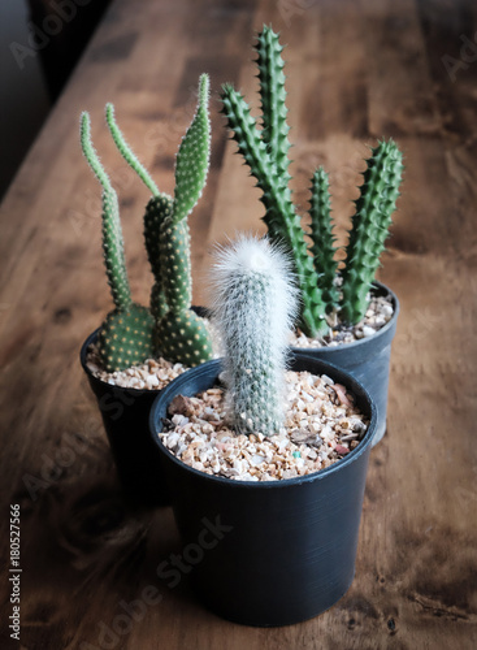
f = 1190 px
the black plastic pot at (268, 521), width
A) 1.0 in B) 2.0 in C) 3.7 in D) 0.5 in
C

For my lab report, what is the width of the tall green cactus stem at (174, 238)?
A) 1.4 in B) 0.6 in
B

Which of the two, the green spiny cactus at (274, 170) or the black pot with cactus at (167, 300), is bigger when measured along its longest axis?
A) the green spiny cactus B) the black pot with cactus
B

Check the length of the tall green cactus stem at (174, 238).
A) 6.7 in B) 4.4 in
B

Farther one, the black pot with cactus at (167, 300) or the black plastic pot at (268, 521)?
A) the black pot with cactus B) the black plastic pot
A

